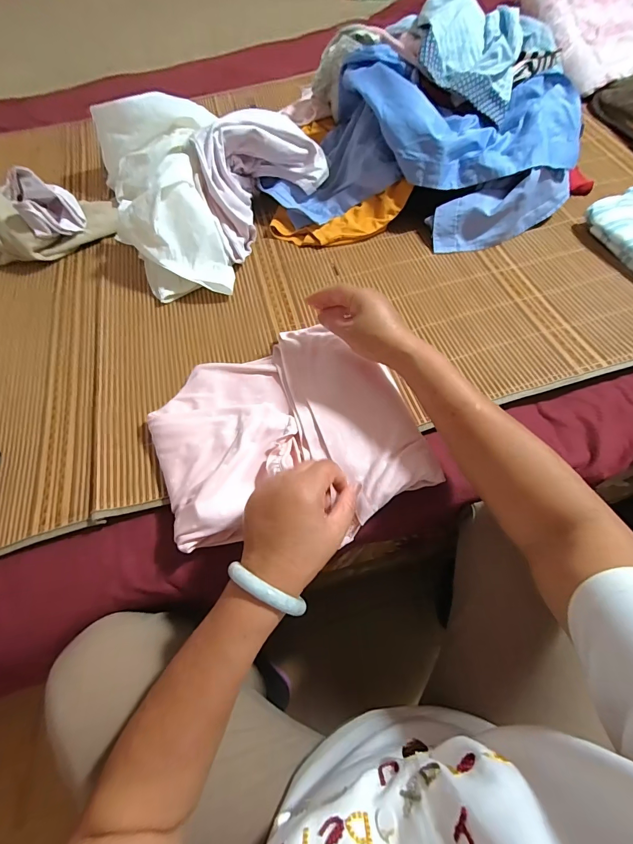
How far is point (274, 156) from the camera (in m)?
0.554
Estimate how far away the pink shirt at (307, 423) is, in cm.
44.2
